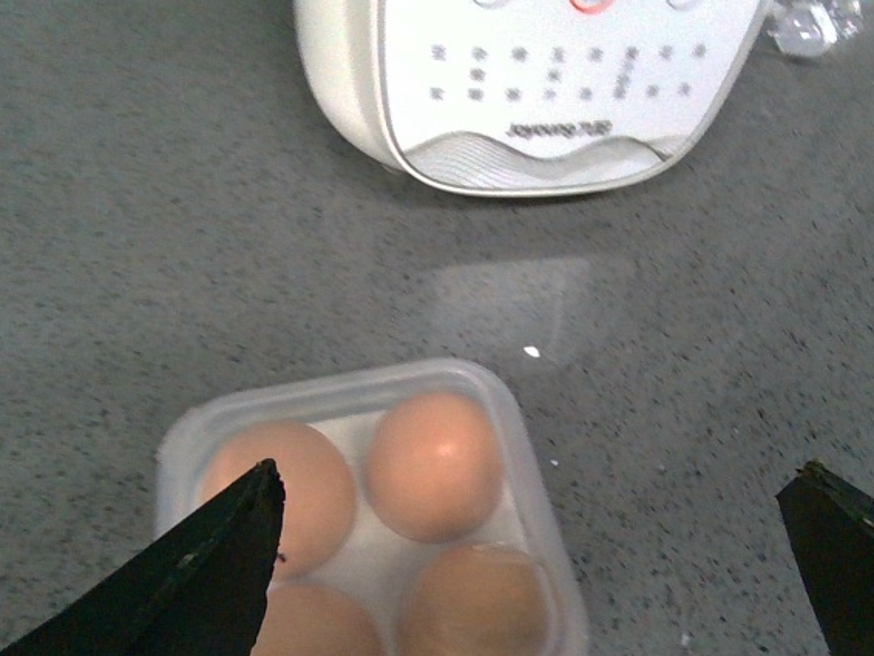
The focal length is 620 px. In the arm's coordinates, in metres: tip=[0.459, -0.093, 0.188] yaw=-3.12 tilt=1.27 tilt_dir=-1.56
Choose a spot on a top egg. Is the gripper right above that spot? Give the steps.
Top egg: pixel (434, 457)
Spot straight below the gripper: (494, 632)
Gap right in the image: about -0.017 m
Gap up in the image: about 0.039 m
Image right, in the arm's axes = (cos(yaw), sin(yaw)) = (cos(-3.12), sin(-3.12)) = (-1.000, -0.022)
Image up, in the arm's axes = (-sin(yaw), cos(yaw)) = (0.022, -1.000)
Move = gap right * image right + gap up * image up = -0.017 * (-1.000, -0.022) + 0.039 * (0.022, -1.000) = (0.018, -0.039) m
Target = tip + move = (0.459, -0.093) + (0.018, -0.039) = (0.477, -0.132) m
Length of the move = sqrt(0.018^2 + (-0.039)^2) = 0.043 m
Lined up (within 0.02 m)? 0.043 >= 0.02, so no
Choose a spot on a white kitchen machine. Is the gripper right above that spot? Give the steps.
White kitchen machine: pixel (485, 84)
Spot straight below the gripper: (494, 632)
Gap right in the image: about -0.006 m
Gap up in the image: about 0.182 m
Image right, in the arm's axes = (cos(yaw), sin(yaw)) = (cos(-3.12), sin(-3.12)) = (-1.000, -0.022)
Image up, in the arm's axes = (-sin(yaw), cos(yaw)) = (0.022, -1.000)
Move = gap right * image right + gap up * image up = -0.006 * (-1.000, -0.022) + 0.182 * (0.022, -1.000) = (0.010, -0.182) m
Target = tip + move = (0.459, -0.093) + (0.010, -0.182) = (0.469, -0.275) m
Length of the move = sqrt(0.010^2 + (-0.182)^2) = 0.182 m
Lined up (within 0.02 m)? 0.182 >= 0.02, so no
